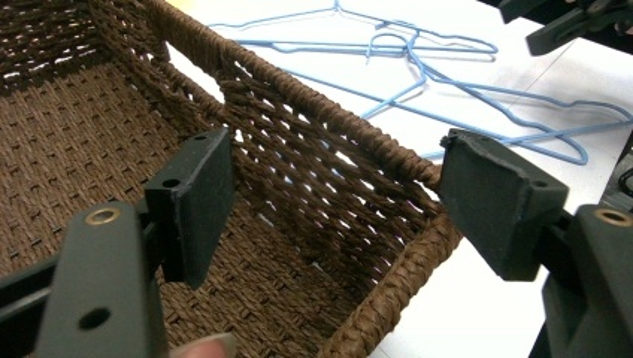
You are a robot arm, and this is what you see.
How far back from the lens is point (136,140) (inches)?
approximately 10.6 in
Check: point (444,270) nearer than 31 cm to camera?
yes
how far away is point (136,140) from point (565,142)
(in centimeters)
approximately 40.4 cm
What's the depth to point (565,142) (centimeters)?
approximately 32.3 cm
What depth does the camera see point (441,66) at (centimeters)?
approximately 39.7 cm
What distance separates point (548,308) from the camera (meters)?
approximately 0.071 m
